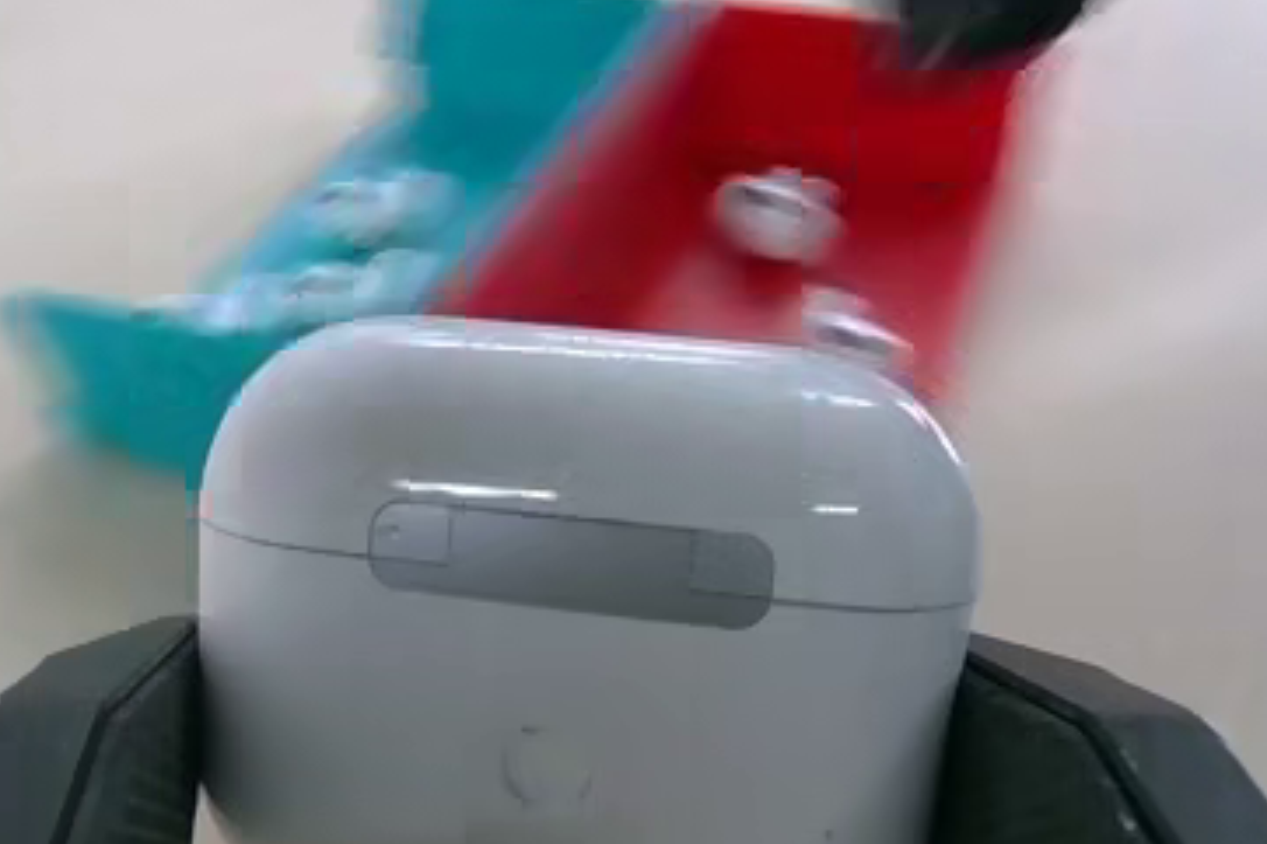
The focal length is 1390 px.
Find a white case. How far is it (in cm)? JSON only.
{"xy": [586, 618], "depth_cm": 8.9}
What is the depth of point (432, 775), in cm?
9.2
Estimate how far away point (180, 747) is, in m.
0.096
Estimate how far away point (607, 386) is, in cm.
8.9
